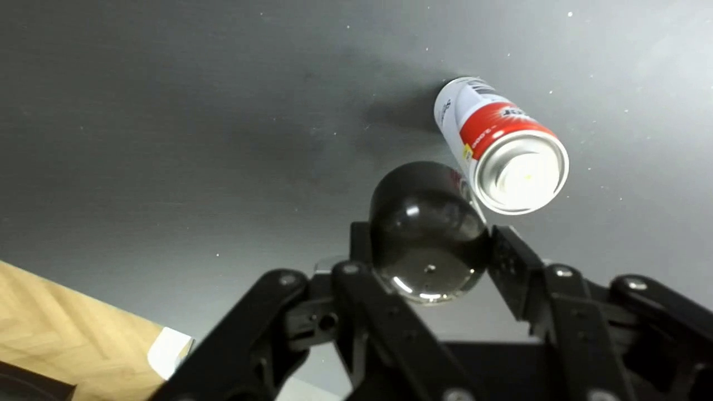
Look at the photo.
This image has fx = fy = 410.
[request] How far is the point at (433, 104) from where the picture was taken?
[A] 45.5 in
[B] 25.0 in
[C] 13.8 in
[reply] [C]
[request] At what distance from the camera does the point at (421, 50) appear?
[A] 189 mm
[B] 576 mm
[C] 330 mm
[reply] [C]
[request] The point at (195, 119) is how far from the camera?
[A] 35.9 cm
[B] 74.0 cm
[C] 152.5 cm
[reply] [A]
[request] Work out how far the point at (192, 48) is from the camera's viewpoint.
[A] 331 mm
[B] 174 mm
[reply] [A]
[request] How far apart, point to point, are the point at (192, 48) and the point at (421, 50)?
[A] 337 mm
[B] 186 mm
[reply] [B]
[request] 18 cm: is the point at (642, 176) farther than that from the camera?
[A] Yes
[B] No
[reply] [A]
